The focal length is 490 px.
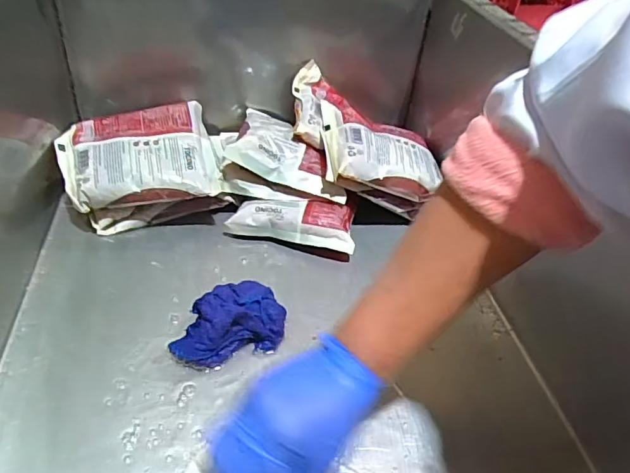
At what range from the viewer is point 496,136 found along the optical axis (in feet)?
0.970

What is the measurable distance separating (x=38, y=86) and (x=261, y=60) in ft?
1.023

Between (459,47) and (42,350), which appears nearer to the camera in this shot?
(42,350)

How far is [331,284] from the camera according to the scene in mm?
524

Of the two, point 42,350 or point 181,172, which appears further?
point 181,172

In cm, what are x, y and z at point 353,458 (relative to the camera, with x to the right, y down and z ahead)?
(3.0, 17.2, 38.1)

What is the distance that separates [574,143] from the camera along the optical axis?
242mm

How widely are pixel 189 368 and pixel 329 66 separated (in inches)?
20.44

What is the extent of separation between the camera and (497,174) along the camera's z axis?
0.956ft

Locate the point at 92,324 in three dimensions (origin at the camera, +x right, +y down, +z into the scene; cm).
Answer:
(-20.4, 8.0, 45.3)

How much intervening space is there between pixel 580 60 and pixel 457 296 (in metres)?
0.152

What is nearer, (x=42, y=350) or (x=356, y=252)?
(x=42, y=350)

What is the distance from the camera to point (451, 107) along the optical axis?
68.6cm

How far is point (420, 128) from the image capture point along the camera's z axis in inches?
28.32

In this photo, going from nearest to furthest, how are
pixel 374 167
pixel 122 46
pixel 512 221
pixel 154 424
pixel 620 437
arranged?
pixel 512 221 → pixel 154 424 → pixel 620 437 → pixel 374 167 → pixel 122 46

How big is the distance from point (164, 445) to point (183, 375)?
0.060m

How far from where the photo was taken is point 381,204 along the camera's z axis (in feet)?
1.912

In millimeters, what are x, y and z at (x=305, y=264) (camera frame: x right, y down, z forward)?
(-10, 30, 547)

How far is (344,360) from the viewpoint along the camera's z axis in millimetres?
343

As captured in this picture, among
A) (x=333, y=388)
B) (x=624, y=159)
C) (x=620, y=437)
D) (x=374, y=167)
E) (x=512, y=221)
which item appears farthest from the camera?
(x=374, y=167)

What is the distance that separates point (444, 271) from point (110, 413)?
0.278 m

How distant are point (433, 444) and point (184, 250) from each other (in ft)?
1.041

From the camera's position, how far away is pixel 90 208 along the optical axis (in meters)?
0.520
